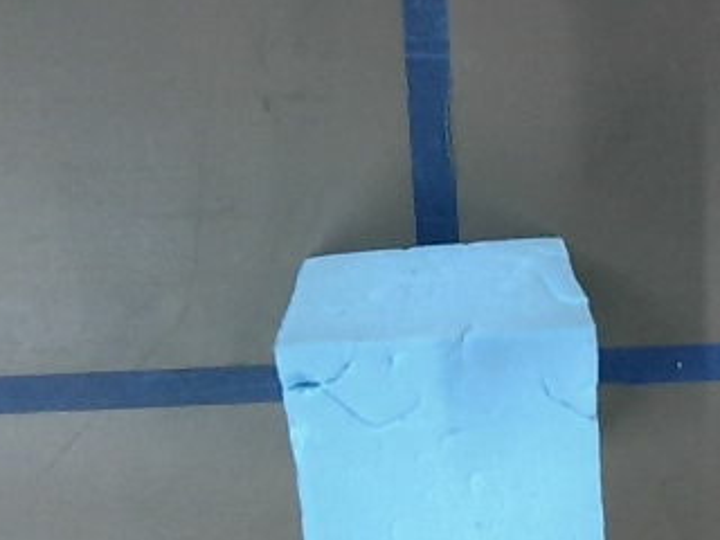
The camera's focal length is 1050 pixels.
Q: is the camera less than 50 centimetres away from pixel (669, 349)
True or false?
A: True.
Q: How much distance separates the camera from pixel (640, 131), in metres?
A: 0.233 metres.
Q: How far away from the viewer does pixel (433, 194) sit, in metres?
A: Maybe 0.241 metres.
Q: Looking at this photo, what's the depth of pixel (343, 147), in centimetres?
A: Its depth is about 23.9 centimetres.
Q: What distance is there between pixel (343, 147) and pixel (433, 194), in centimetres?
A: The distance is about 2.3 centimetres.
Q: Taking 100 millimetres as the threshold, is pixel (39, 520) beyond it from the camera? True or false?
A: True.
